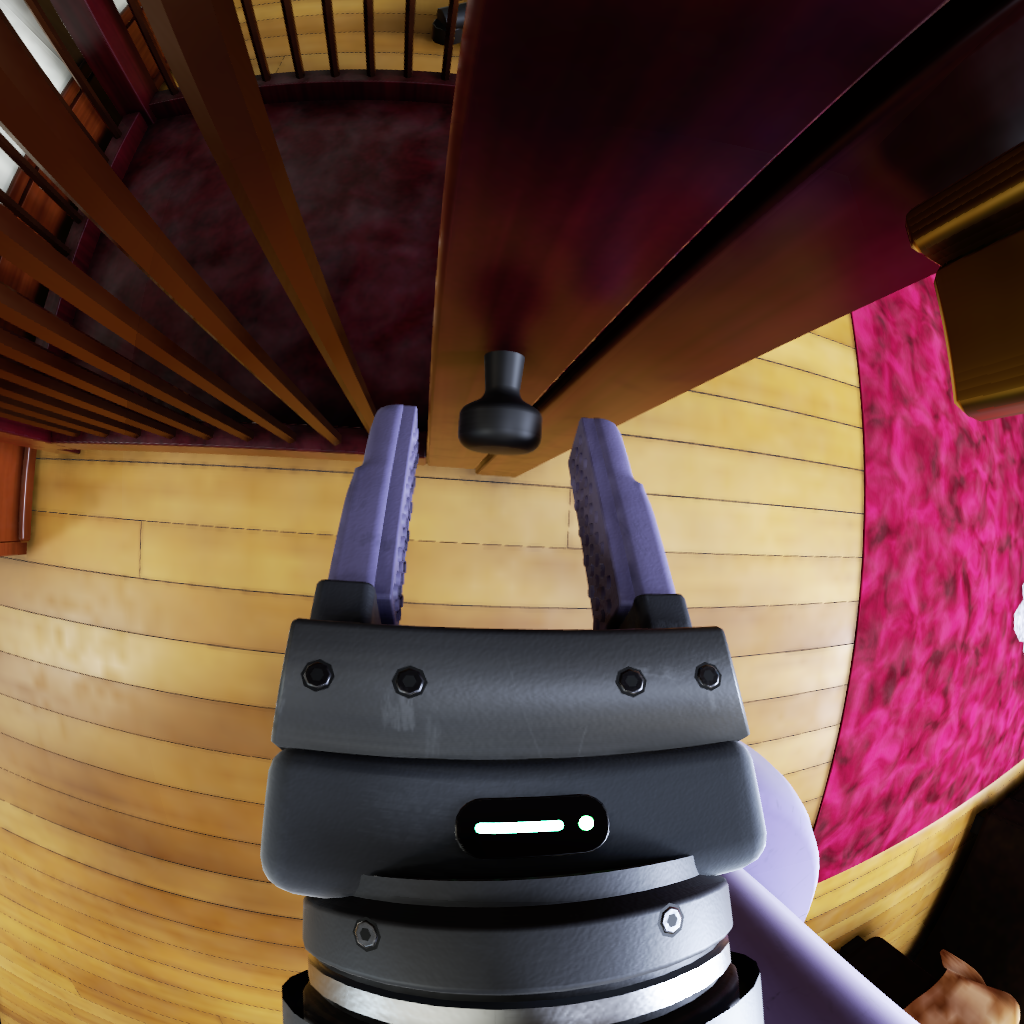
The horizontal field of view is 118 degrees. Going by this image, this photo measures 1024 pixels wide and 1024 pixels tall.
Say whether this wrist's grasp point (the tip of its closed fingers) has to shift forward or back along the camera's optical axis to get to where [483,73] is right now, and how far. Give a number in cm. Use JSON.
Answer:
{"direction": "back", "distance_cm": 9.2}

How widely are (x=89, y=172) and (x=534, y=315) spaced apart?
9.4 cm

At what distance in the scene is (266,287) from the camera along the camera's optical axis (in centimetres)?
38.0

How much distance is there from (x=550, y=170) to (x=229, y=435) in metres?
0.344

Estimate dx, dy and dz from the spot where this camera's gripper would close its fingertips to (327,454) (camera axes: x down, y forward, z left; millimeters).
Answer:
(-22, 218, 131)

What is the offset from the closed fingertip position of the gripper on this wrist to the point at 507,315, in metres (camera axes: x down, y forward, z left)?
(-0.023, -0.026, -0.003)

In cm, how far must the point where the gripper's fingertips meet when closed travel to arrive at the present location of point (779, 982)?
27.3

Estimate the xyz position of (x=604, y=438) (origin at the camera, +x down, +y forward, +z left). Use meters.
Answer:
(-0.018, 0.119, -0.023)

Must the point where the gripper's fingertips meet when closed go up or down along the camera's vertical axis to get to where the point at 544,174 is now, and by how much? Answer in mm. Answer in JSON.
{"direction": "up", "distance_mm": 24}

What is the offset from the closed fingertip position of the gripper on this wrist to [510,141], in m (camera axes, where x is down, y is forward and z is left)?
(-0.024, -0.080, -0.004)

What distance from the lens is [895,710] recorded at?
556 mm

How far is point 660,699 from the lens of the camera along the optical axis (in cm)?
6.6

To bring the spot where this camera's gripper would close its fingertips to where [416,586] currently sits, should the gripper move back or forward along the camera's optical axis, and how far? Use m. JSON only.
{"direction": "forward", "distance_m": 0.319}

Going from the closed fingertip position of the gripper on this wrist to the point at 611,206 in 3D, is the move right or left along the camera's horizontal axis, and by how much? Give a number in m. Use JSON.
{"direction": "right", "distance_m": 0.018}

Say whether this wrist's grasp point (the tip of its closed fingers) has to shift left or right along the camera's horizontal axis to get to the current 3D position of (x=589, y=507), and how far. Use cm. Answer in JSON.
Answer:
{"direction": "right", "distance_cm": 2.1}

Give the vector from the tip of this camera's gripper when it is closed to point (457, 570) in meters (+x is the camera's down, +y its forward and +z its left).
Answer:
(0.074, 0.326, 0.046)

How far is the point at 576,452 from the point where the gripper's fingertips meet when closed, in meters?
0.021

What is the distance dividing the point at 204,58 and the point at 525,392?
0.139m

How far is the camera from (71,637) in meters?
0.378

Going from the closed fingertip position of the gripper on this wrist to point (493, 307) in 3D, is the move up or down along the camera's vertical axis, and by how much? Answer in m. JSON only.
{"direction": "up", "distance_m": 0.023}
